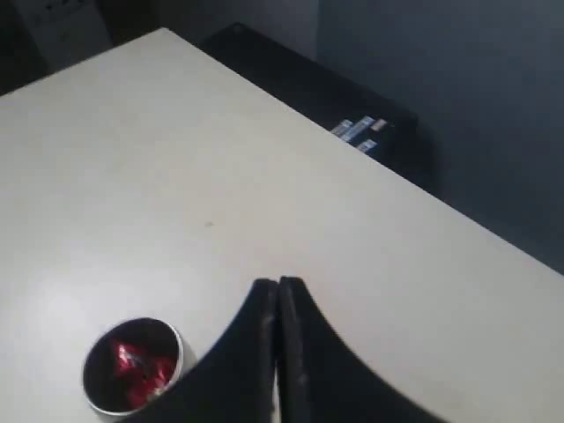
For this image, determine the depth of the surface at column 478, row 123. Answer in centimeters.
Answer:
73.0 cm
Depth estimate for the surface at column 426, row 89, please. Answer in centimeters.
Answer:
78.3 cm
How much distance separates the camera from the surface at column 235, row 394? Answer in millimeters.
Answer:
65 mm
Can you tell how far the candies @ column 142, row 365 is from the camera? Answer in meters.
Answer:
0.298 m
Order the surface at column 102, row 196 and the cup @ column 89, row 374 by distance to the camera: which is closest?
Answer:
The cup @ column 89, row 374
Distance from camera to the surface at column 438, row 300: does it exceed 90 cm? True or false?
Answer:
False
